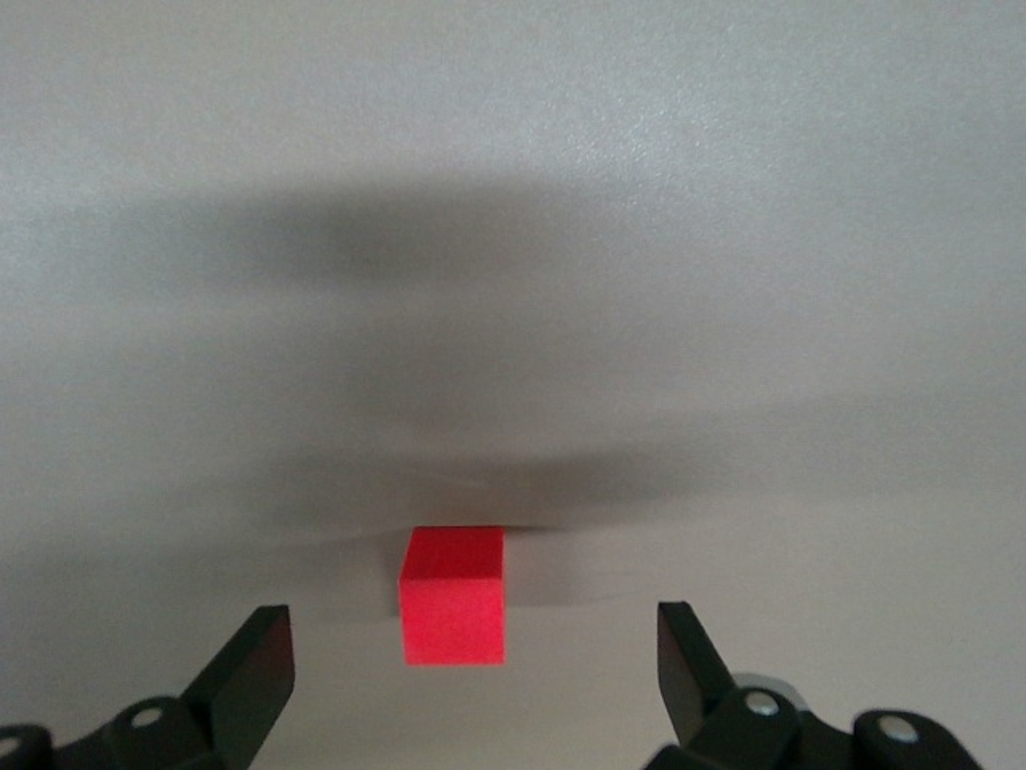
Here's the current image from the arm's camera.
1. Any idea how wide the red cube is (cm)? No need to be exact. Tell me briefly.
That'd be about 4cm.
